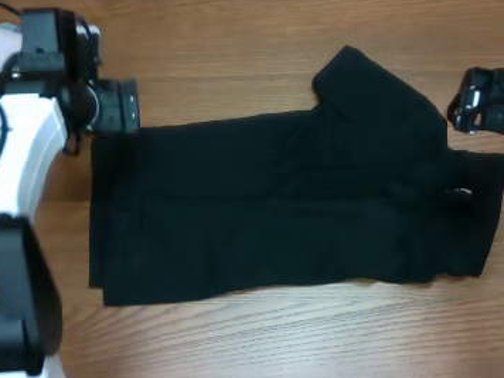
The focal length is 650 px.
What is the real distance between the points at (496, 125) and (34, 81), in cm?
46.5
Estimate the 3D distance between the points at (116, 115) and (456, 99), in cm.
41.0
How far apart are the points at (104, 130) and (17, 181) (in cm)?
29.9
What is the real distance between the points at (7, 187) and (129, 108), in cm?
33.6
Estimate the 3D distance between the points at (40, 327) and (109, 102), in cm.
38.8
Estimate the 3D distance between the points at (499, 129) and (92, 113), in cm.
46.2
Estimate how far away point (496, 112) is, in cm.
66.7
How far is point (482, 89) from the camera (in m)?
0.686
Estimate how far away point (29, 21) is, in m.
0.678
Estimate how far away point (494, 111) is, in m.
0.666
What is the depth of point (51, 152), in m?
0.608
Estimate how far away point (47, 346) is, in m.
0.507
